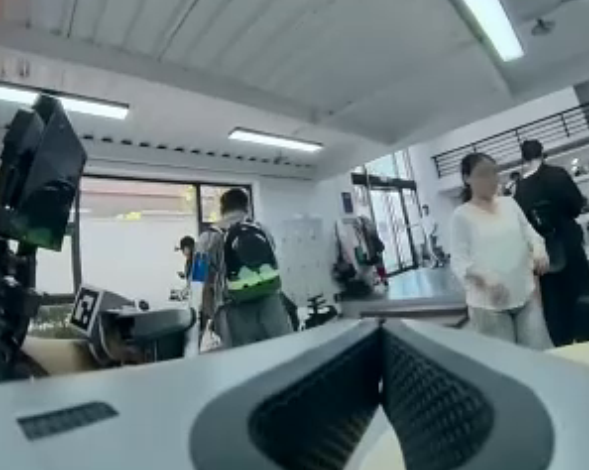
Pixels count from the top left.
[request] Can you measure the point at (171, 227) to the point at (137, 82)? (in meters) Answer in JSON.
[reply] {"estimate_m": 2.48}
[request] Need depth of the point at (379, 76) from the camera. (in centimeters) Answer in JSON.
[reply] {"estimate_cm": 259}
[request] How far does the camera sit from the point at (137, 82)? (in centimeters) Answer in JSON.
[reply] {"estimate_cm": 219}
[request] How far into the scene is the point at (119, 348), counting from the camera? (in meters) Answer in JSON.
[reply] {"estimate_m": 0.37}
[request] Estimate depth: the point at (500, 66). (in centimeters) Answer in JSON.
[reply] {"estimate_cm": 231}
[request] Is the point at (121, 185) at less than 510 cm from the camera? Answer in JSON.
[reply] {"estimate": true}
